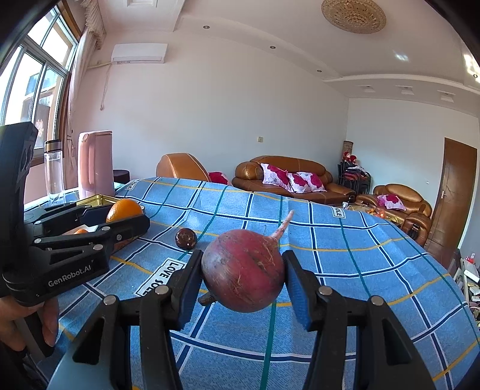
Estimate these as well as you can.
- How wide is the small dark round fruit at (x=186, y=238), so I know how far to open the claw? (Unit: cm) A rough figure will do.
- roughly 4 cm
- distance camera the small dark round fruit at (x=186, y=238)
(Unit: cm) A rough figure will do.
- I'd estimate 31 cm.
